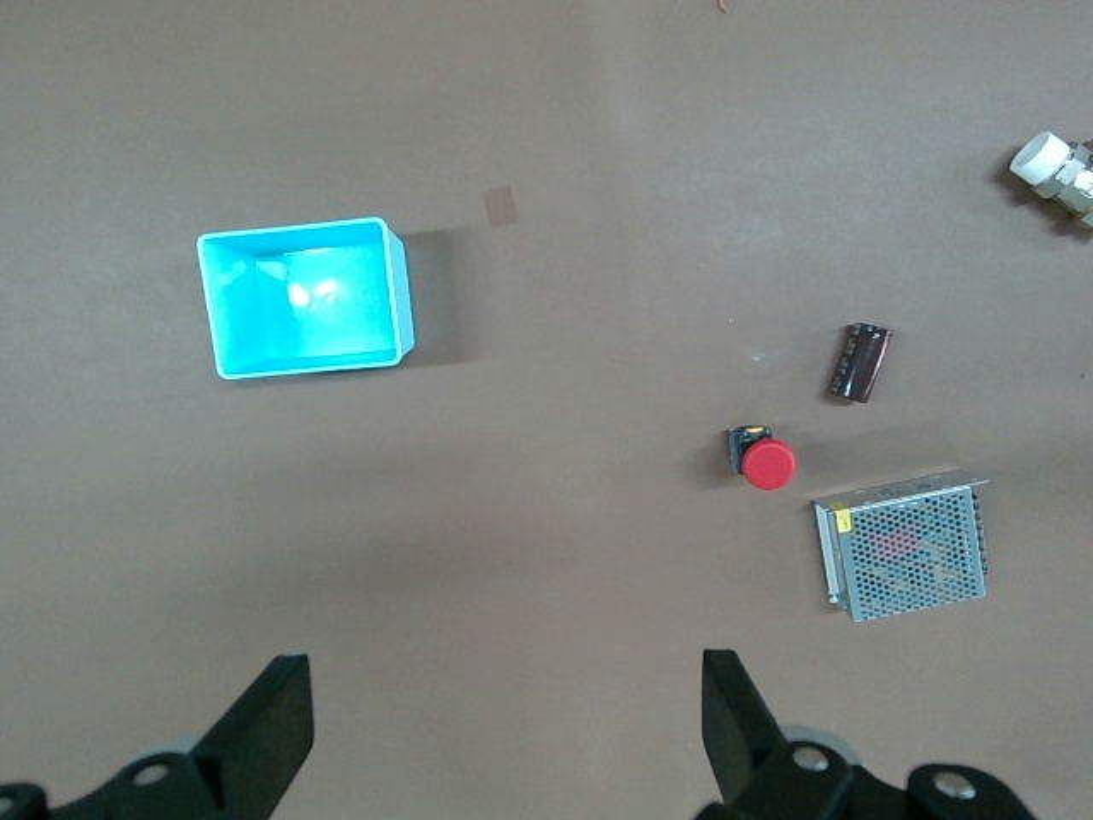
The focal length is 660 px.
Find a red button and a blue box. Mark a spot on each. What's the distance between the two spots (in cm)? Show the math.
Red button: at (769, 465), depth: about 49.8 cm
Blue box: at (301, 298), depth: about 56.3 cm
Offset across the image: about 40.2 cm
Depth offset = 56.3 - 49.8 = 6.5 cm
Total distance = sqrt(offset across the image^2 + depth offset^2) = sqrt(40.2^2 + 6.5^2) = 40.7 cm
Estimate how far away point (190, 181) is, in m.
0.553
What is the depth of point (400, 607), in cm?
60.1
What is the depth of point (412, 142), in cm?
54.0
